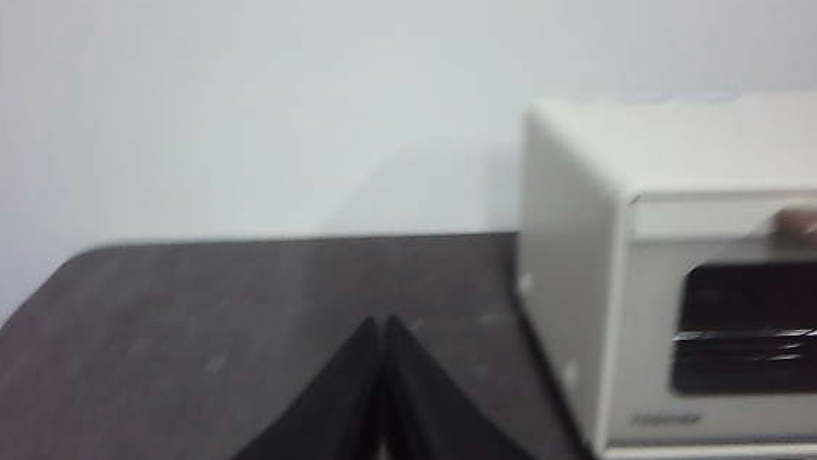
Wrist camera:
Q: If we only count the gripper's forward direction, how far is the oven seen at x=674, y=262 from the fingertips in m? Format: JSON
A: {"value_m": 0.210}
